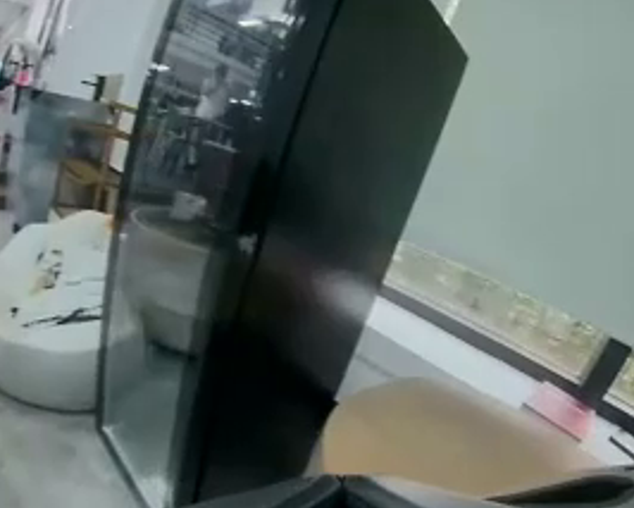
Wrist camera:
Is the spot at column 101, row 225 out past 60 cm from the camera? yes
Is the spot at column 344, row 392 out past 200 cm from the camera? no
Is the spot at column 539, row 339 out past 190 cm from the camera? no
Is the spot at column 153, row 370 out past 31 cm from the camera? yes
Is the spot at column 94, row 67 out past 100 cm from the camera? yes
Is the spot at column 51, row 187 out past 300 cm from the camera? no
